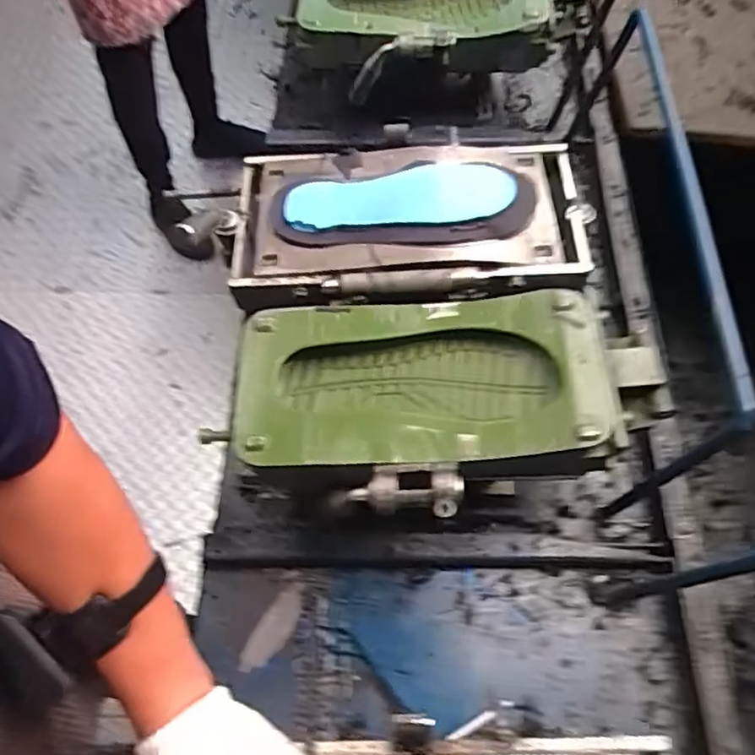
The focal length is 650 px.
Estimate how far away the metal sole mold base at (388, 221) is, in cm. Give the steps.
Opposite edges: (234, 233), (581, 210)
Actual size ≈ 38.3 cm
Size in pixels = √((581 - 234)² + (233 - 210)²) = 348 px
Depth = focal length · actual size / size in pixels = 650 · 38.3 / 348 = 71.5 cm
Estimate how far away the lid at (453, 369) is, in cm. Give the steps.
Opposite edges: (233, 396), (611, 369)
Actual size ≈ 35.6 cm
Size in pixels = √((611 - 233)² + (396 - 369)²) = 379 px
Depth = focal length · actual size / size in pixels = 650 · 35.6 / 379 = 61.1 cm
